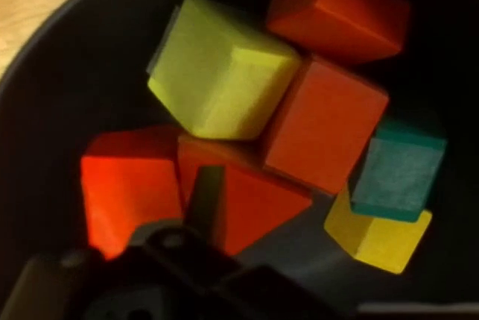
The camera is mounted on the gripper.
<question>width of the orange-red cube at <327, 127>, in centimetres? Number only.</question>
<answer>2.9</answer>
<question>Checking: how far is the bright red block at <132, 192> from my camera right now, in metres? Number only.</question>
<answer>0.158</answer>
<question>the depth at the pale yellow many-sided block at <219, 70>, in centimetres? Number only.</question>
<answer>15.4</answer>
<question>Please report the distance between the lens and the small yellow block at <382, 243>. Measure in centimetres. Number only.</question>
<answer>19.7</answer>
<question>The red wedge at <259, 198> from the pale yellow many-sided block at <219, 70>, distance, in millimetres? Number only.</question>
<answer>41</answer>
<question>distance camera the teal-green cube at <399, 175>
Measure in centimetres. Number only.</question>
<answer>17.5</answer>
